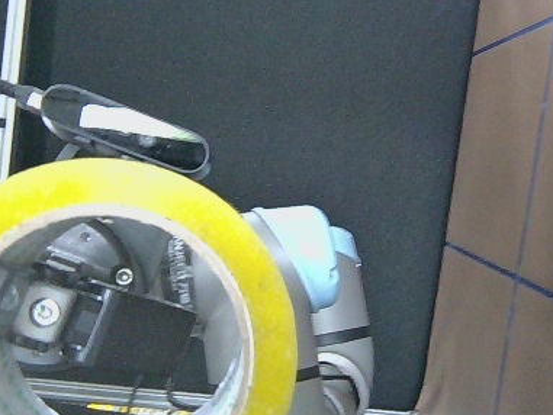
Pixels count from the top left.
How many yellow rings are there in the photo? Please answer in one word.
One
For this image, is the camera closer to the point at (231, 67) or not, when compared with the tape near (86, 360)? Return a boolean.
False
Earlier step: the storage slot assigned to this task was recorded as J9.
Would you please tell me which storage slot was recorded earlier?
Slot J9
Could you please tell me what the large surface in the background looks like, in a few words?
A flat, dark, nearly black surface
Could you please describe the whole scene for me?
A large yellow roll of tape is close to the camera at the lower left, with grey and black mechanical parts visible through its middle. Behind it are a grey robot arm with light blue caps and a dark, glossy, rounded device with a cable, all against a dark surface. A brown, fabric-like sheet with blue lines runs along the right side.
